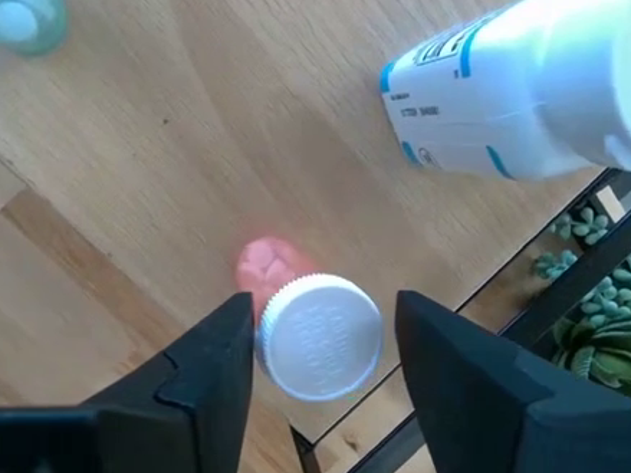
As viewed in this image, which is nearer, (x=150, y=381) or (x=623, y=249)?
(x=150, y=381)

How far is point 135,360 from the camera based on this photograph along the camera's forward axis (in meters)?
0.303

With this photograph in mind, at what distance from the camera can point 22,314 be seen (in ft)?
0.910

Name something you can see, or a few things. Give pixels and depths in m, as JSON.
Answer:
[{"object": "white cap", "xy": [318, 338], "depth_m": 0.098}, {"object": "larger white bottle", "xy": [552, 79], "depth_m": 0.085}]

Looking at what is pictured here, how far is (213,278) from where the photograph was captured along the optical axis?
0.496ft

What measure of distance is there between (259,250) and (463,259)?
76 mm

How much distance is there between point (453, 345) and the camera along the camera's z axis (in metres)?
0.079

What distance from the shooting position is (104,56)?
130 millimetres

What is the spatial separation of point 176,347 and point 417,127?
3.83 inches

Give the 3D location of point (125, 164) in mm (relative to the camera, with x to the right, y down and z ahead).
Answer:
(-58, -22, 138)

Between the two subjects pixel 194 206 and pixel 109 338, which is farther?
pixel 109 338

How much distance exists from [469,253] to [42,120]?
14.8cm

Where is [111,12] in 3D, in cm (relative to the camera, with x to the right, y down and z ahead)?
(-5.8, -6.4, 12.8)

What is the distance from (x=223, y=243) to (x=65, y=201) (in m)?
0.049

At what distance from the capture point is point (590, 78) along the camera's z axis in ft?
0.259

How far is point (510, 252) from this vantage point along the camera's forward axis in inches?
6.99

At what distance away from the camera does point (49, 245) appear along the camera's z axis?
0.273m

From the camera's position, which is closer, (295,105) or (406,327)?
(406,327)
